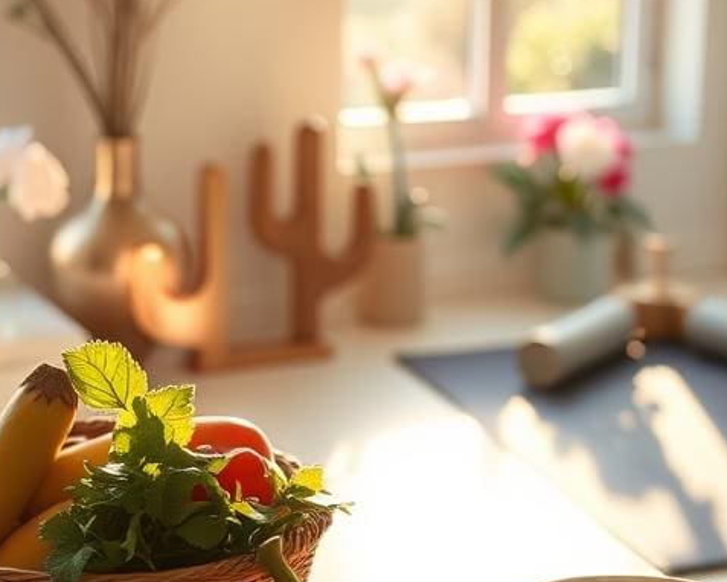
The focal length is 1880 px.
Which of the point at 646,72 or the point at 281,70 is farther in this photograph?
the point at 646,72

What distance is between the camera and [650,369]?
3.27 metres

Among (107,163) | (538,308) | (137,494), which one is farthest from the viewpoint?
(538,308)

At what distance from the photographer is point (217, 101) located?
339 cm

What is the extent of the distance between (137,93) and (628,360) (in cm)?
99

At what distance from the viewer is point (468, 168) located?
3.76 m

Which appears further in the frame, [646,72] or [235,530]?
[646,72]

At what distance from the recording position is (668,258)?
3.43 meters

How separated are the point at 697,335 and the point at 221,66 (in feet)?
3.20

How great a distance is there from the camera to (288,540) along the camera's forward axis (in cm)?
110

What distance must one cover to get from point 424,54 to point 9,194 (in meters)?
1.24

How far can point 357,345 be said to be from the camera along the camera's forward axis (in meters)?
3.43

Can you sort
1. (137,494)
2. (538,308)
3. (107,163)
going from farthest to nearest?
(538,308) → (107,163) → (137,494)

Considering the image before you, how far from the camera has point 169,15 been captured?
10.9 feet

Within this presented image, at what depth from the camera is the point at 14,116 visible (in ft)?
10.6

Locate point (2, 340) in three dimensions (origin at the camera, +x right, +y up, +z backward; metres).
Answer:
(-0.55, -0.07, -2.83)

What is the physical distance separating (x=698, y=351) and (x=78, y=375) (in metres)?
2.40

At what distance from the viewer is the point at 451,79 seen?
155 inches

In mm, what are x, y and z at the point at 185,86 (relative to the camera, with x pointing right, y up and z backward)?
(-319, 366, -3362)

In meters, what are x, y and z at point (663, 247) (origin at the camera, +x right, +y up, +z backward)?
(0.54, 0.08, -3.40)

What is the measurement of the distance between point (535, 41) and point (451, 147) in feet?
0.96

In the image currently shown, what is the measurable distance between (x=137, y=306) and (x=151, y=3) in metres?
0.57

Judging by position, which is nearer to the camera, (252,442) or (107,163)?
(252,442)
